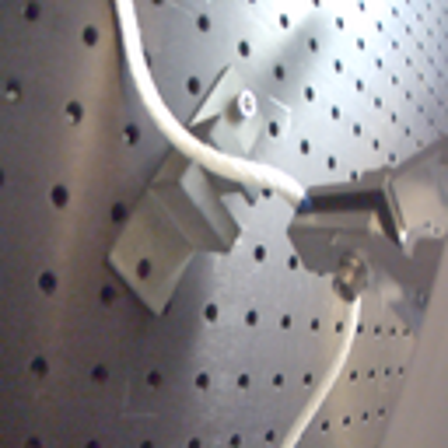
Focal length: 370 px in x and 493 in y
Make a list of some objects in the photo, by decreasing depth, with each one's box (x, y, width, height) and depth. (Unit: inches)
- silver screw: [238, 88, 21, 31]; 6.5 in
- metal bracket: [108, 70, 154, 245]; 5.5 in

